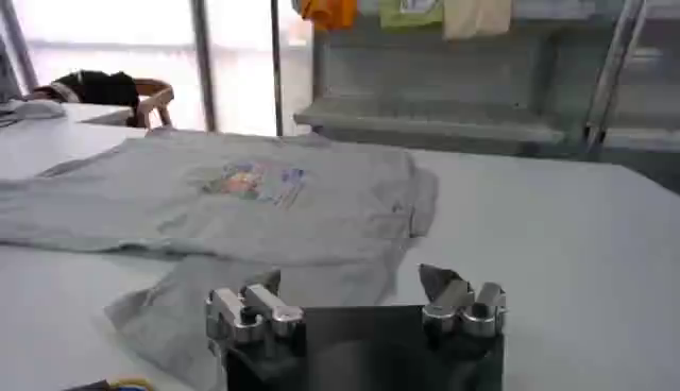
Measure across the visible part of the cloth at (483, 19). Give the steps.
Real size ≈ 19.4 cm
Opposite edges: (443, 19), (510, 19)
Apparent size = 510 − 443 = 67 px
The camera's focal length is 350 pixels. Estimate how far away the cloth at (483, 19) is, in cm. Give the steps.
Depth = focal length × real size / apparent size = 350 × 19.4 / 67 = 101.3 cm
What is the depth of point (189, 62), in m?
1.94
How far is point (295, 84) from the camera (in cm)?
181.3
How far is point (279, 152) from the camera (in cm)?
65.7
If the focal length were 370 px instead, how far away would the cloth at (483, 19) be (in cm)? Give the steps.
Depth = focal length × real size / apparent size = 370 × 19.4 / 67 = 107.1 cm
